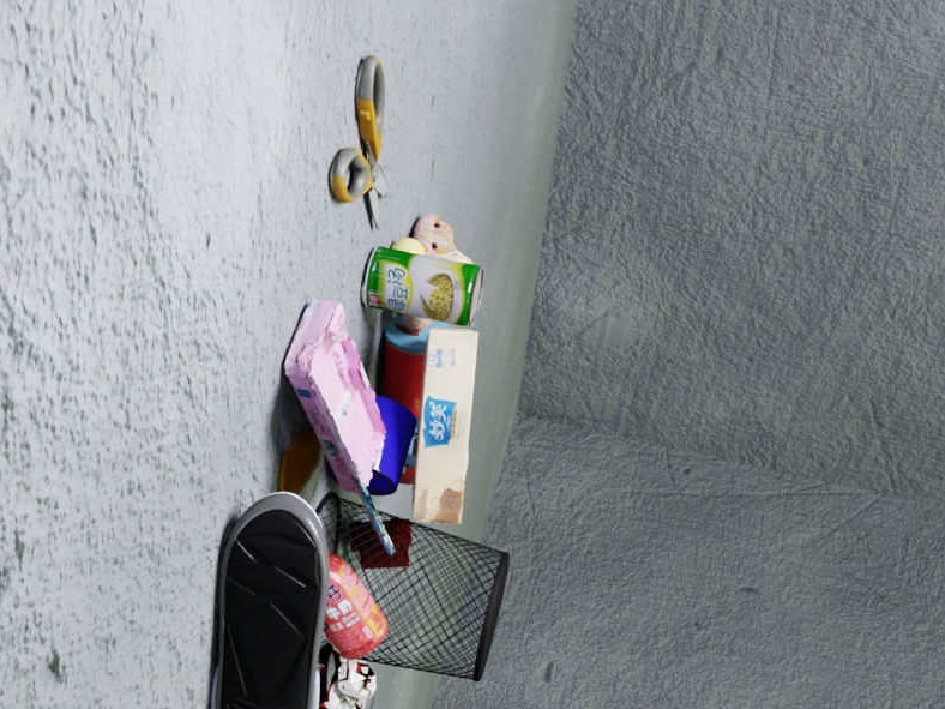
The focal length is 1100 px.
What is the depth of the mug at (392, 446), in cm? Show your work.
Opposite edges: (392, 399), (382, 495)
Actual span across the line of sight ≈ 10.5 cm
Span in the image = √((392 - 382)² + (495 - 399)²) = 97 px
Depth = focal length · actual span / span in the image = 1100 · 10.5 / 97 = 119.1 cm
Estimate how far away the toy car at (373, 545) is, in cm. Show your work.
Opposite edges: (349, 542), (411, 542)
Actual span across the line of sight ≈ 7.9 cm
Span in the image = 411 - 349 = 62 px
Depth = focal length · actual span / span in the image = 1100 · 7.9 / 62 = 140.2 cm
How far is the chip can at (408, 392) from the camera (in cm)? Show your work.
Opposite edges: (432, 323), (402, 483)
Actual span across the line of sight ≈ 20.6 cm
Span in the image = √((432 - 402)² + (483 - 323)²) = 163 px
Depth = focal length · actual span / span in the image = 1100 · 20.6 / 163 = 139.0 cm
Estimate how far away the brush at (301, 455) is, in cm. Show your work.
Opposite edges: (309, 426), (284, 491)
Actual span across the line of sight ≈ 6.8 cm
Span in the image = √((309 - 284)² + (491 - 426)²) = 70 px
Depth = focal length · actual span / span in the image = 1100 · 6.8 / 70 = 106.9 cm
